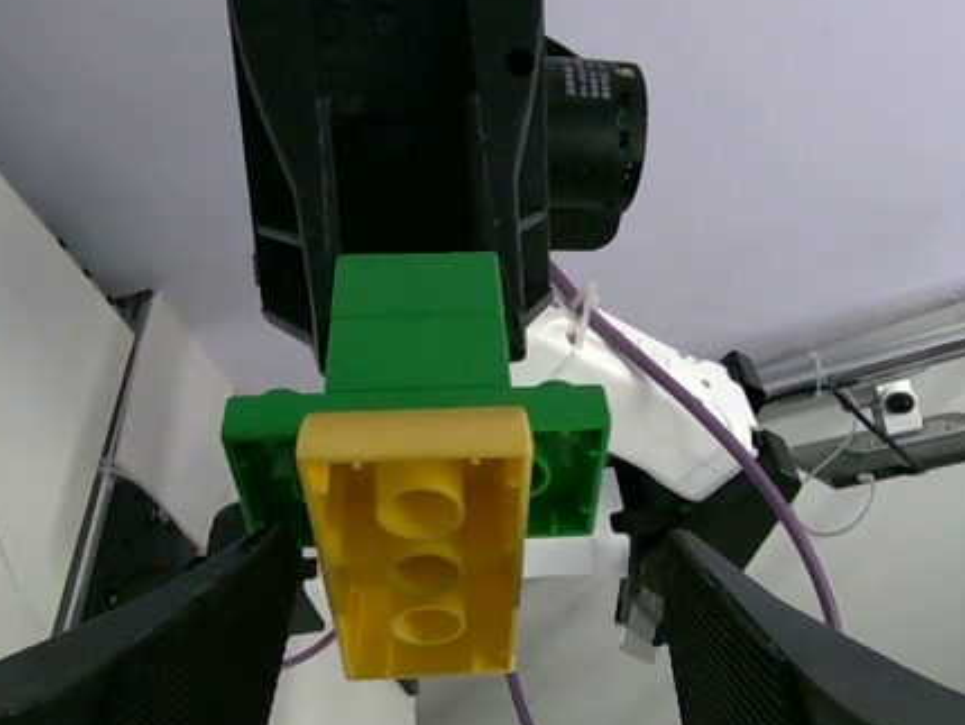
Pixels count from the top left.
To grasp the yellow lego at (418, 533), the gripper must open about 31 mm.
